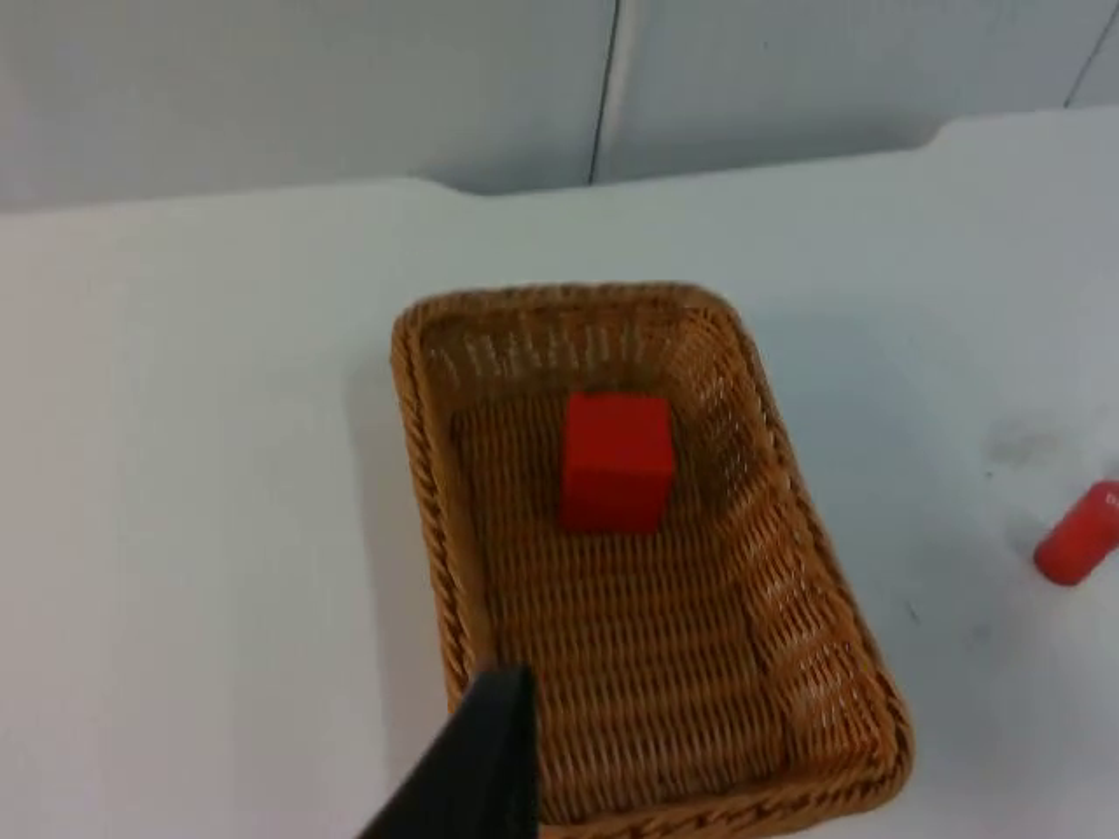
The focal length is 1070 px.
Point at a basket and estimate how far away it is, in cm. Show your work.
Pixel: (717, 694)
Opposite edges: (436, 593), (821, 528)
Apparent size = √((821 − 436)² + (593 − 528)²) = 390 px
Actual size ≈ 18.5 cm
Distance = focal length × actual size / apparent size = 1070 × 18.5 / 390 = 50.8 cm
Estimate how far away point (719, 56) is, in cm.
72.3
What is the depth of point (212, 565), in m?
0.529
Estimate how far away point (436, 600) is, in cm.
46.1
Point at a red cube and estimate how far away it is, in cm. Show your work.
Pixel: (619, 432)
Opposite edges: (615, 530), (620, 393)
Apparent size = √((620 − 615)² + (530 − 393)²) = 137 px
Actual size ≈ 6.9 cm
Distance = focal length × actual size / apparent size = 1070 × 6.9 / 137 = 53.9 cm
